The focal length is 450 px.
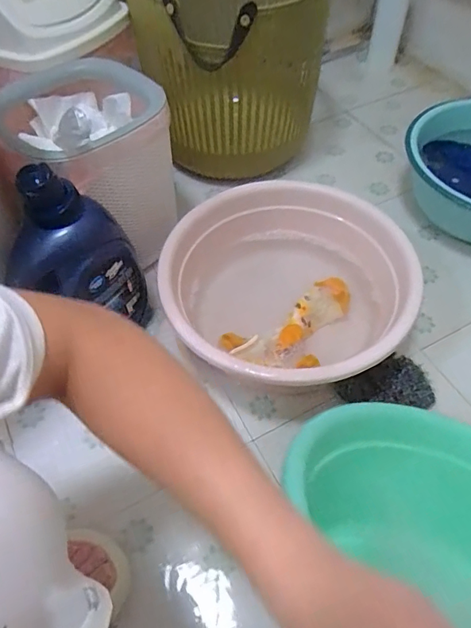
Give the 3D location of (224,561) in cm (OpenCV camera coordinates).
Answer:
(-1.3, 29.6, 53.5)

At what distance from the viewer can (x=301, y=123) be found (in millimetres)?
835

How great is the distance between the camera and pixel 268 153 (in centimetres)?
88.3

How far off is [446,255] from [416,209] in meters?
0.12

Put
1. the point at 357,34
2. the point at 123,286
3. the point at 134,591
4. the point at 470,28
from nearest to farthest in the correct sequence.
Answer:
the point at 134,591
the point at 123,286
the point at 470,28
the point at 357,34

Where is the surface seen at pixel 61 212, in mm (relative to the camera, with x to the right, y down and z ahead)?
(-200, -117, 514)

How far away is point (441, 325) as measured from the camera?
0.73m

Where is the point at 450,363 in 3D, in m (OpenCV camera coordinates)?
(0.330, 0.076, 0.686)

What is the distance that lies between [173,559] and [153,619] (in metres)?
0.06

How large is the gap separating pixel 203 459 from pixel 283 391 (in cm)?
39.6

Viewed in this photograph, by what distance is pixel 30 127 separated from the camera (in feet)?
2.24

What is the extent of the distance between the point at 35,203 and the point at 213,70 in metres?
0.37

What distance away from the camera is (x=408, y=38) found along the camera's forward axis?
112.3cm

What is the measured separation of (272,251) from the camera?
757 millimetres

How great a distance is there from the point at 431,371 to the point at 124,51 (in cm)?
74.5

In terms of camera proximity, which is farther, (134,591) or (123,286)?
(123,286)

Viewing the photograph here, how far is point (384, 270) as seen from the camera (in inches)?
27.99

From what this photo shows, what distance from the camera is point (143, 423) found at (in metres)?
0.27

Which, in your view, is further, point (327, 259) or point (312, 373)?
point (327, 259)

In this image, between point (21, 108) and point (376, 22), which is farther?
point (376, 22)

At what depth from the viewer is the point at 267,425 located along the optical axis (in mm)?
636

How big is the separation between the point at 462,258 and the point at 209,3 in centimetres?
78.9

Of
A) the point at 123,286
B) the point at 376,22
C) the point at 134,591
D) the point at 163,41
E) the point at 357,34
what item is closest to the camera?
the point at 134,591
